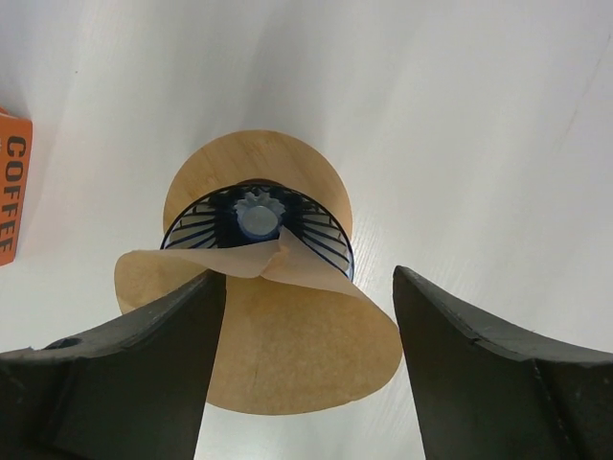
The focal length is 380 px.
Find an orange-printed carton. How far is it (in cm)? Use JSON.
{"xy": [15, 129], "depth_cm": 29.5}
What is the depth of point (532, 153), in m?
0.36
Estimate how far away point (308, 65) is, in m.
0.33
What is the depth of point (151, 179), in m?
0.33
